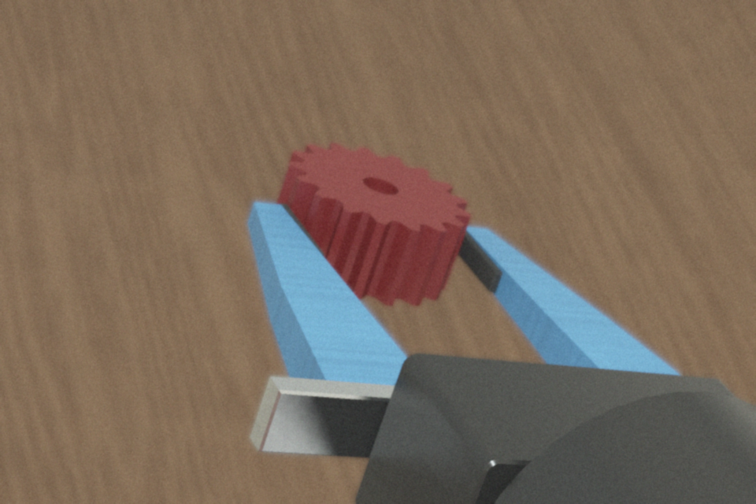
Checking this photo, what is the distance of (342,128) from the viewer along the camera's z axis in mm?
2434

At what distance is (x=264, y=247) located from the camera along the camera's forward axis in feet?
1.713

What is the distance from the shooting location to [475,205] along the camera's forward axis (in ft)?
7.804

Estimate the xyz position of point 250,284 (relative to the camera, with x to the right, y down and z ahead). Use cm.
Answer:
(-11.6, 3.0, 220.8)

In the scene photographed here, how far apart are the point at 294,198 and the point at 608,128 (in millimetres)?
2013

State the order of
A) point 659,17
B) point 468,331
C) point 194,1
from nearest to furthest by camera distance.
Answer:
point 468,331 < point 194,1 < point 659,17

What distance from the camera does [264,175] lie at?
234.4cm

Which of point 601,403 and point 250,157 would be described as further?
point 250,157

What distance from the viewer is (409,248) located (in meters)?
0.538

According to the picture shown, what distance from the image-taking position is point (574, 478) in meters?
0.420

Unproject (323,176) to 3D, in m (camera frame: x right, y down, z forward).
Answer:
(-0.012, -0.017, 0.549)

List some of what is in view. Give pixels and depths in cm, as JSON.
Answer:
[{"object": "gear", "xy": [377, 220], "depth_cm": 53.5}]

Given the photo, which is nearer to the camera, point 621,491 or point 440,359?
point 621,491

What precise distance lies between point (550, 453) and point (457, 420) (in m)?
0.022

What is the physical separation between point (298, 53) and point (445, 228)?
1995 millimetres

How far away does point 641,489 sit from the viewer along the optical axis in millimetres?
412

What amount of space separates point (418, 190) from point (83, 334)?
1.571 metres

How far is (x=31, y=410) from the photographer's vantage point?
2016mm
